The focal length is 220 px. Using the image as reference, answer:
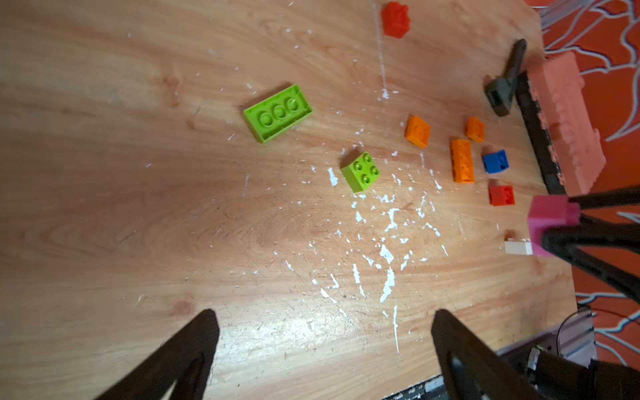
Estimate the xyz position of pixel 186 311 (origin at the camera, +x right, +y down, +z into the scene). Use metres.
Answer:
(-0.109, 0.088, 0.178)

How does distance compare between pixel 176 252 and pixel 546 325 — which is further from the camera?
pixel 546 325

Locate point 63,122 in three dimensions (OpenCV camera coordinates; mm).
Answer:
(-185, -47, 159)

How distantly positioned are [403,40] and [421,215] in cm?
24.2

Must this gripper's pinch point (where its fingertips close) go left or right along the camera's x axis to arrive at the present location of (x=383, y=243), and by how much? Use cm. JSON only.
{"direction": "right", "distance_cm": 7.4}

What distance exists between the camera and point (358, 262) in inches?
10.02

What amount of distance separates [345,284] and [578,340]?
597mm

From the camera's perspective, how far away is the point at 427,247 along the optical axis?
30.6 cm

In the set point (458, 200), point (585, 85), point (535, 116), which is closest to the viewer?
point (458, 200)

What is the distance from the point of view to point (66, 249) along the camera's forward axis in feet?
0.50

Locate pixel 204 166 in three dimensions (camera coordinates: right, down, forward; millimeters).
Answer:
(-104, -22, 196)

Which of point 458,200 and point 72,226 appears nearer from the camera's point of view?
point 72,226

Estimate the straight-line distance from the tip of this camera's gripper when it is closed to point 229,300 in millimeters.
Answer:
132

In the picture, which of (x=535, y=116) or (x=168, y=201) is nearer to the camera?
(x=168, y=201)

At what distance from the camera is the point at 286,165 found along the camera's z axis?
23.0 cm

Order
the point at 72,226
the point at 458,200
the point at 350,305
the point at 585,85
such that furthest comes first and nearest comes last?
the point at 585,85
the point at 458,200
the point at 350,305
the point at 72,226

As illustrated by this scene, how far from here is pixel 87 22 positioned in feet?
0.56

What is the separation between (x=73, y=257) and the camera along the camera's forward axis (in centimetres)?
15.4

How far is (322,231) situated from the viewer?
0.24m

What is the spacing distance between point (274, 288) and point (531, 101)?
1.957 feet

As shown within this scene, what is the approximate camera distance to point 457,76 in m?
0.38

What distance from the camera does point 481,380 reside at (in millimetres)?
63

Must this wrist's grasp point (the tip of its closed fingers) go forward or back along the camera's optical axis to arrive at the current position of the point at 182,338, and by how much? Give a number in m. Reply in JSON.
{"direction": "back", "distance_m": 0.017}

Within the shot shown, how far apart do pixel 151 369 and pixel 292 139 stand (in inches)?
7.84

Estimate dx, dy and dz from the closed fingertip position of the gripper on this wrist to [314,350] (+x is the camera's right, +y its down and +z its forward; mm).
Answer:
(-9, 94, 125)

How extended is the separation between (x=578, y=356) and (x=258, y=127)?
0.74 meters

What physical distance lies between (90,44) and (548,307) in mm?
741
